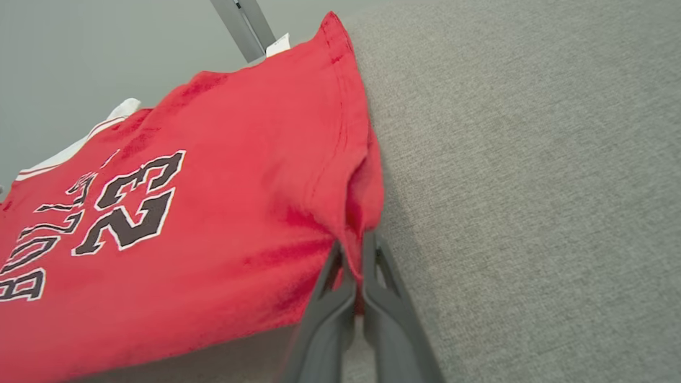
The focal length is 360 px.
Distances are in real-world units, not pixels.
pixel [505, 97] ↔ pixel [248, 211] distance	15.6 cm
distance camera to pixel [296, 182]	17.8 cm
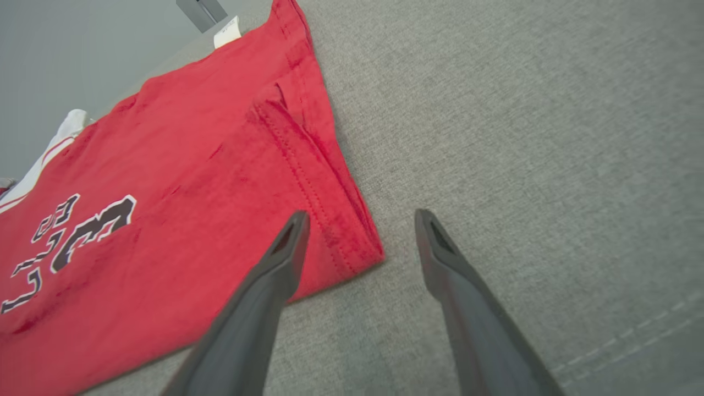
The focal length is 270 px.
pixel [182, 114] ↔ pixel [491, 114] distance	21.6 cm
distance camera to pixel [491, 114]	11.9 cm
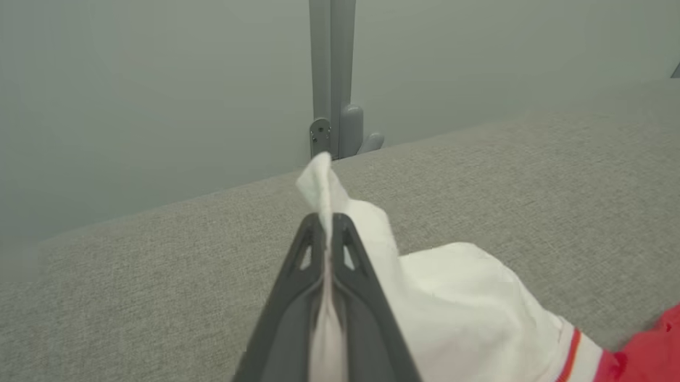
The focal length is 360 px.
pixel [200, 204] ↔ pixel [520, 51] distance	66.9 cm
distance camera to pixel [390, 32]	54.5 cm
